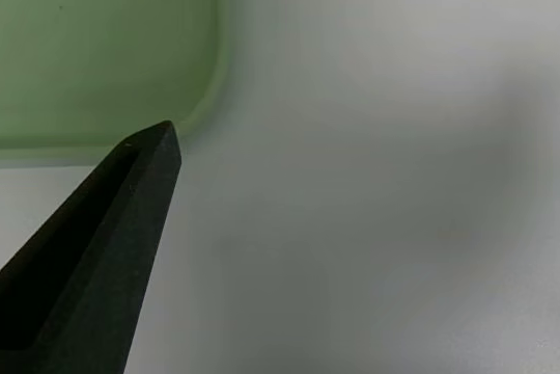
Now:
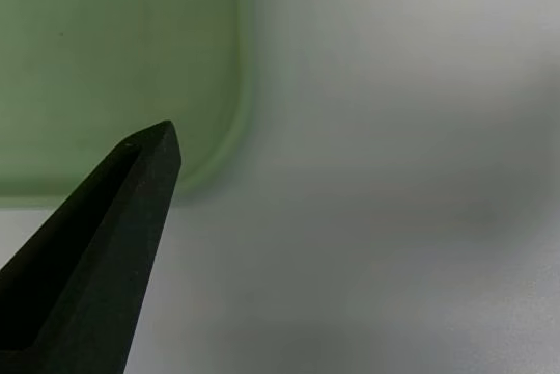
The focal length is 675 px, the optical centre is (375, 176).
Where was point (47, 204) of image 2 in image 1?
[39, 164]
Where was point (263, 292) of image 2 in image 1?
[236, 246]
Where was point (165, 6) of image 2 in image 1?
out of view
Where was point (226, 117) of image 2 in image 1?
[206, 85]
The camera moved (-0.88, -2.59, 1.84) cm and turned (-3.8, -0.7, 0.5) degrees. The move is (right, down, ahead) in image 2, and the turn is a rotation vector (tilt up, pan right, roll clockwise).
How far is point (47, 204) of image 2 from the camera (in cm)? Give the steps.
In image 1: (39, 164)
Lens distortion: small
Corrected for the turn = (39, 164) rotated by (3.8, 0.7, -0.5) degrees = (48, 122)
Shift in y = 122 - 204 = -82 px
Pixels from centre = 122 - 176 = -54 px
Depth = (focal length * move down - pixels from centre * move ahead) / shift = (675 * (-2.59) - (-54) * 1.84) / (-82) = (-1748.25 - (-99.36)) / (-82) = -1648.89 / (-82) = 20.1 cm
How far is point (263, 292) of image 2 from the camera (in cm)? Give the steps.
In image 1: (236, 246)
Lens distortion: small
Corrected for the turn = (236, 246) rotated by (3.8, 0.7, -0.5) degrees = (246, 202)
Shift in y = 202 - 292 = -90 px
Pixels from centre = 202 - 176 = 26 px
Depth = (focal length * move down - pixels from centre * move ahead) / shift = (675 * (-2.59) - 26 * 1.84) / (-90) = (-1748.25 - 47.84) / (-90) = -1796.09 / (-90) = 20.0 cm
